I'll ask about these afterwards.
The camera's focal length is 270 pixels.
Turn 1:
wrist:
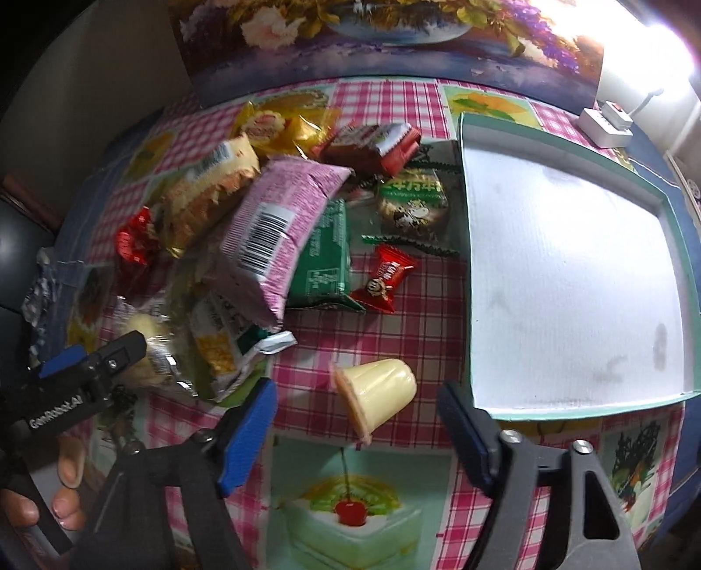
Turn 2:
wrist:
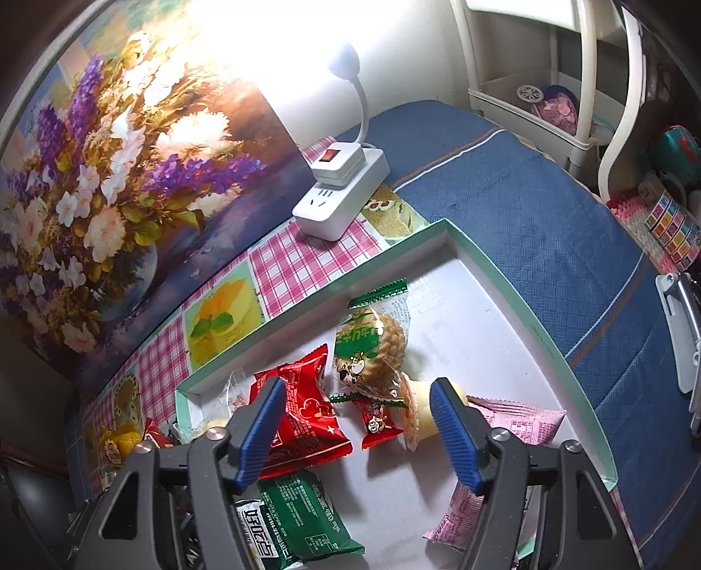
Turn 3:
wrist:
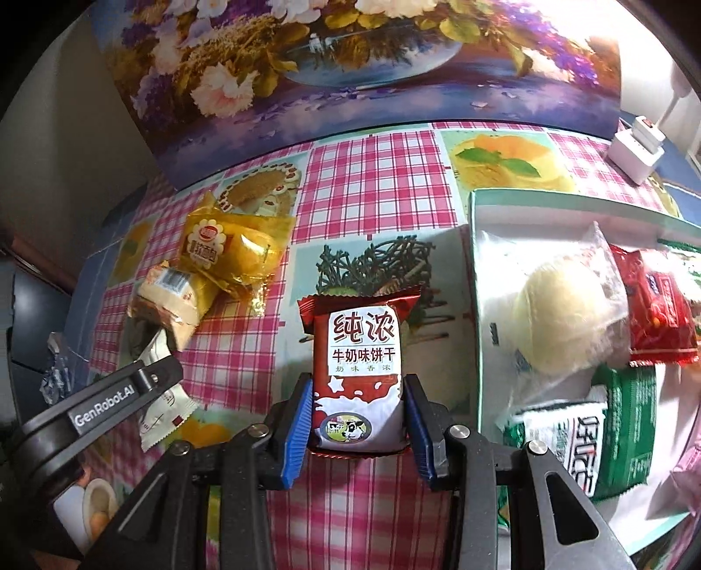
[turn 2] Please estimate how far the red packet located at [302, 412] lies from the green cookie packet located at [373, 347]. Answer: It's about 5.8 cm.
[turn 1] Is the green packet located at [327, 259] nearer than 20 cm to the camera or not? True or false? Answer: true
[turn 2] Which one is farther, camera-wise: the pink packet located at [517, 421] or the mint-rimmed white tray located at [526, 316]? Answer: Farther: the mint-rimmed white tray
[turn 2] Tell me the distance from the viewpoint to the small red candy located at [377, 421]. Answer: The depth is 15.8 cm.
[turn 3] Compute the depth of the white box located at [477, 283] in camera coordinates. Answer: 11.9 cm or so.
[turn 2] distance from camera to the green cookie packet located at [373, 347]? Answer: 16.0 cm.
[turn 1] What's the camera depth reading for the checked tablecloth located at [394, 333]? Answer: 16.2 cm, roughly.
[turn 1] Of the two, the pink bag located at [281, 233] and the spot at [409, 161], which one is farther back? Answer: The spot at [409, 161] is further.
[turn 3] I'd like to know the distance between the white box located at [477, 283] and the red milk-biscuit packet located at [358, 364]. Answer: Somewhere around 6.8 cm.
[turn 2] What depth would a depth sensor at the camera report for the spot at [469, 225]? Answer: 21.3 cm from the camera.
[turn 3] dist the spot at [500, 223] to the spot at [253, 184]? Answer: Around 23.1 cm.
